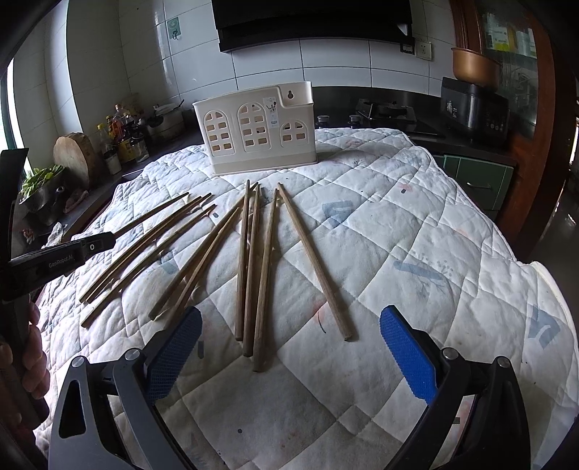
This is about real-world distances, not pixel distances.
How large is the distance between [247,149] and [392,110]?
26.31 inches

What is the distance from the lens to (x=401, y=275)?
0.580 ft

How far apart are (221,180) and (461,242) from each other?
368mm

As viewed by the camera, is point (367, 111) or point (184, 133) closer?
point (367, 111)

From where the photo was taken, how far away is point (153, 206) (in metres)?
0.334

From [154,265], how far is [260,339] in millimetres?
161

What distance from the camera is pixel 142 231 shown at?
11.20 inches

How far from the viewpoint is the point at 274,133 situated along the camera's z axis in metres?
0.324

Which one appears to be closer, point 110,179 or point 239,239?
point 239,239

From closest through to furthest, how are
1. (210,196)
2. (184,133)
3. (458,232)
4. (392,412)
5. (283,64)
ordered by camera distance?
(392,412), (458,232), (210,196), (283,64), (184,133)

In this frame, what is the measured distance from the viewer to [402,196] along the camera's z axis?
265mm

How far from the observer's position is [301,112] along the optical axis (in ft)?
0.987

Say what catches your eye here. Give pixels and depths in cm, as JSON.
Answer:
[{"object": "cream plastic house-shaped utensil holder", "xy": [257, 130], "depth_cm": 32.0}]

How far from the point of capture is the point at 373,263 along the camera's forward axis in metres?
0.192

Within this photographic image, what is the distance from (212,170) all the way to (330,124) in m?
0.488

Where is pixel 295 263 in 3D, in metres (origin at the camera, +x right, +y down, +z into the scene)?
(0.006, 0.016, 0.204)

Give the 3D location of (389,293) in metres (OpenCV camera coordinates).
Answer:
(0.082, 0.038, 0.166)

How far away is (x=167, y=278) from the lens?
20.5cm
